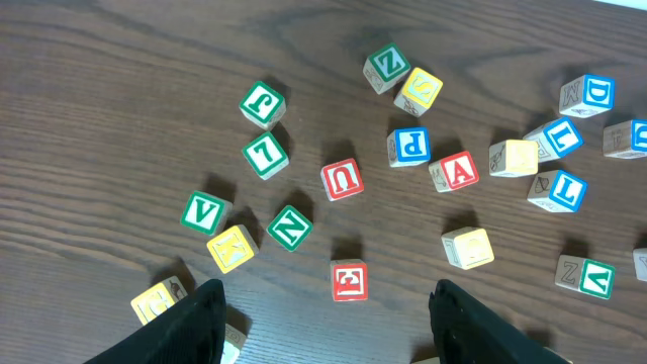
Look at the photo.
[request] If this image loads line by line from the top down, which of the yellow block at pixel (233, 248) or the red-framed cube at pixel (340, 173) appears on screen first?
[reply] the red-framed cube
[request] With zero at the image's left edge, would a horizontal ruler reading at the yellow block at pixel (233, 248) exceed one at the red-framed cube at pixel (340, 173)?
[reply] no
